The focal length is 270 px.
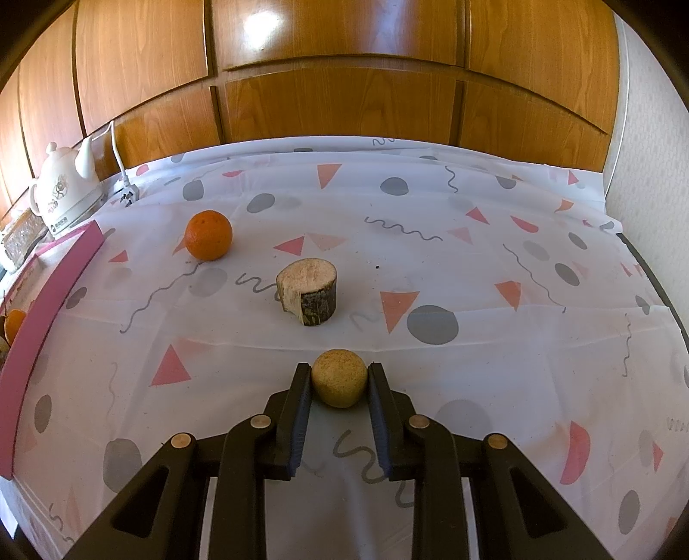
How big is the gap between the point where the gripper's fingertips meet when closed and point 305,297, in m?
0.042

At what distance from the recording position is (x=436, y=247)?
0.194m

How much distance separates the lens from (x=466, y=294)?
0.518 ft

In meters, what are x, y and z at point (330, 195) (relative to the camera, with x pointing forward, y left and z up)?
(0.250, 0.008, 0.104)

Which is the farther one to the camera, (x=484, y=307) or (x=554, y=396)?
(x=484, y=307)

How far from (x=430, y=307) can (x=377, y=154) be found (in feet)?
0.908

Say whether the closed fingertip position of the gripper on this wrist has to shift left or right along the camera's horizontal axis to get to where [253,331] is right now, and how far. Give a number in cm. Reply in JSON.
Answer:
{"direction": "left", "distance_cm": 4.9}

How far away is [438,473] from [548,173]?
1.545 feet

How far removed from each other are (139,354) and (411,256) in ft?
0.640

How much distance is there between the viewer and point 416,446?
6.9 cm

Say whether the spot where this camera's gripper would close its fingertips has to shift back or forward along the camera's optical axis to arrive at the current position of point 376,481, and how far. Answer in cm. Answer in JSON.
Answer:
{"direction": "back", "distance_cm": 4.2}

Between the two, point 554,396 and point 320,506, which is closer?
point 320,506

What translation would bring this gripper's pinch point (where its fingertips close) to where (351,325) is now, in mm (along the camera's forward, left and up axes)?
(15, -6, 23)

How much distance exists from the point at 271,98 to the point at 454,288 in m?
0.384

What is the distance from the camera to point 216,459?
2.51 inches

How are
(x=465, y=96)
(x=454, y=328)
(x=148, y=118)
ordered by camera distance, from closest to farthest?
1. (x=454, y=328)
2. (x=465, y=96)
3. (x=148, y=118)

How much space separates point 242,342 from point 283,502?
0.085 m

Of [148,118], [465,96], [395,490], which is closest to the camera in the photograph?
[395,490]

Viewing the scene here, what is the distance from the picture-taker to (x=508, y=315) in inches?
5.69

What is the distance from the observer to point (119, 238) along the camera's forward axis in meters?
0.220

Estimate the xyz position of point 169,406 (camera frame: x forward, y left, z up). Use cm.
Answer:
(10.5, 8.5, -5.3)

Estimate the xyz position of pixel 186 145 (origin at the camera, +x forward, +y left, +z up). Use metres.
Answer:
(0.357, 0.273, 0.278)

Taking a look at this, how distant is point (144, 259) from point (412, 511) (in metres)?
0.265

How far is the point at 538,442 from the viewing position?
87 mm

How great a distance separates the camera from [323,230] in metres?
0.211

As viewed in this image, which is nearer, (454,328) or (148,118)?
(454,328)

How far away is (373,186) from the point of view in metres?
0.254
